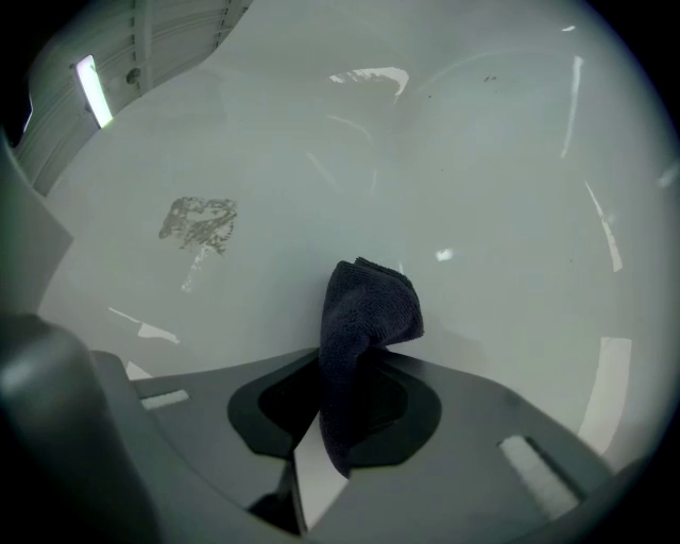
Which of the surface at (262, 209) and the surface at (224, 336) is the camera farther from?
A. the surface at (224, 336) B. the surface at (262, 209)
B
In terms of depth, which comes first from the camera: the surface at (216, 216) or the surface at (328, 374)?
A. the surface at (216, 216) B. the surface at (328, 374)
B
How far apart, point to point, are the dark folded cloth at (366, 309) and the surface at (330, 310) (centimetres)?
2.2 centimetres.
